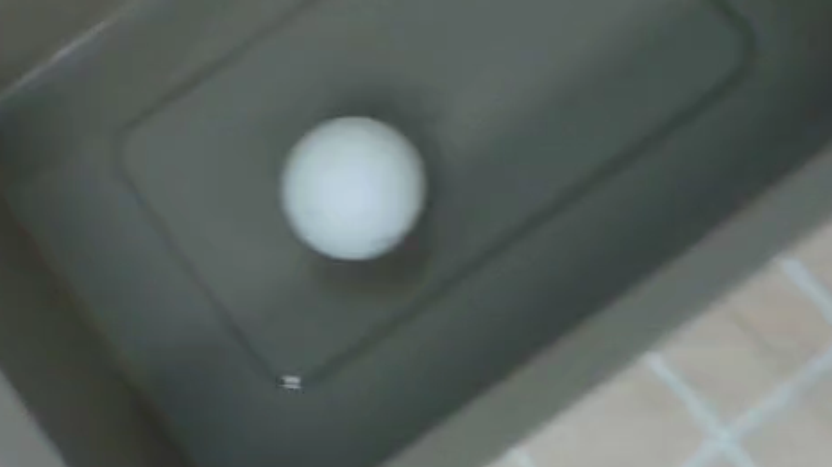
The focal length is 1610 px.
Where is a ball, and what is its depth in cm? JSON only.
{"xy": [355, 163], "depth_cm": 44.4}
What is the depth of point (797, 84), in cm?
47.5
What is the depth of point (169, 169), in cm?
48.5
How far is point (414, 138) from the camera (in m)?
0.48
